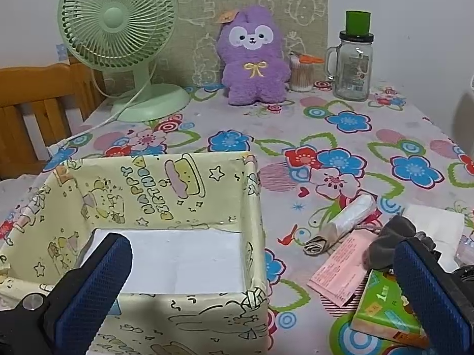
Question: Which half of the frame is the better place to drop a tool that must not touch the green desk fan, left or right?
Answer: right

Question: Trimming a strip off just one side edge, which side, right or left, would you crop to cut out the green booklet but keep the green desk fan?
Answer: right

Question: If you listed the objects in the order a Hebrew reader scans a line, which comes last, the purple plush toy or the green booklet?
Answer: the purple plush toy

Question: If rows were numbered upward starting from the bottom edge, which of the green booklet or the green desk fan would be in a higher-numbered row?
Answer: the green desk fan

Question: Which of the purple plush toy or the green booklet could a straight wire from the camera reach only using the longer length?
Answer: the purple plush toy

